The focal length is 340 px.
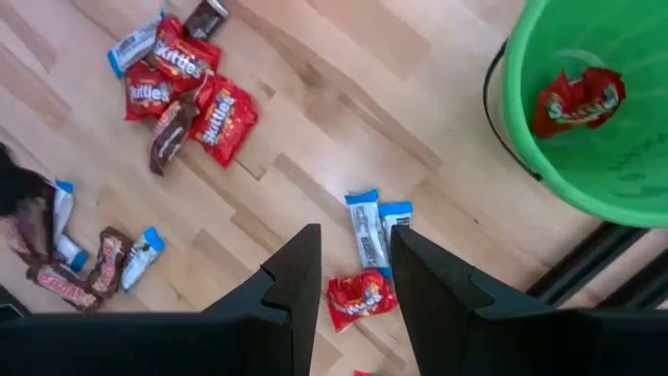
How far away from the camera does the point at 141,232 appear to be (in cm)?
41.2

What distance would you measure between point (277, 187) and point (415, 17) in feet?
0.723

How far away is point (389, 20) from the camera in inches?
12.88

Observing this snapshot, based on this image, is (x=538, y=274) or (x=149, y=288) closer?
(x=538, y=274)

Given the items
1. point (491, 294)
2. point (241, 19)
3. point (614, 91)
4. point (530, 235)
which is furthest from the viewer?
point (241, 19)

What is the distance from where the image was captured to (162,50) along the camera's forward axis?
0.341 meters

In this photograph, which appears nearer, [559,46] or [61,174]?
[559,46]

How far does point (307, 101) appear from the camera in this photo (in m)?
0.353

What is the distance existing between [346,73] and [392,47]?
0.052 m

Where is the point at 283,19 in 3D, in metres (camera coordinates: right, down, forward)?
(-0.051, -0.171, 0.347)

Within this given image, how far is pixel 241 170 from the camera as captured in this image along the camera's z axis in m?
0.377

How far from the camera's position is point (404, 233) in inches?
3.76

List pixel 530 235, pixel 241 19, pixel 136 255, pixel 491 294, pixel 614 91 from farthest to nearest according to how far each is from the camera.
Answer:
pixel 136 255
pixel 241 19
pixel 530 235
pixel 614 91
pixel 491 294

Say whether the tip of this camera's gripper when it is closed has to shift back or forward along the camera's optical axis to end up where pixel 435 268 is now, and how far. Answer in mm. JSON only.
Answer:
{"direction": "back", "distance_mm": 35}

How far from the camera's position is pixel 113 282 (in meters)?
0.404

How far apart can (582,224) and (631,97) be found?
11.7cm

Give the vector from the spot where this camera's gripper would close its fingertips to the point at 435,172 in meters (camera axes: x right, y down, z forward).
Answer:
(0.092, -0.032, 0.228)

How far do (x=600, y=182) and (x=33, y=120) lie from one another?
60.1 centimetres

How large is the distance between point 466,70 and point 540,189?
5.26 inches

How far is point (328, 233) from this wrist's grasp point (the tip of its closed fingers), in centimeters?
26.1

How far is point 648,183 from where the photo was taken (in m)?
0.226

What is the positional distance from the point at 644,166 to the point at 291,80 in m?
0.307

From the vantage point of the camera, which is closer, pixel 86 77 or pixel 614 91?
pixel 614 91

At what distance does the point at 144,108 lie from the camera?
0.363m

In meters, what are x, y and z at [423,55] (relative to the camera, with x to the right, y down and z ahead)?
(0.087, -0.126, 0.326)

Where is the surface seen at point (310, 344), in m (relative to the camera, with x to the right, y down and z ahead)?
(-0.006, 0.039, 0.084)

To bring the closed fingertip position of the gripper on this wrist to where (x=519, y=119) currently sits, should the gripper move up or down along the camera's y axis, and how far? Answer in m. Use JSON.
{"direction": "up", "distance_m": 0.057}
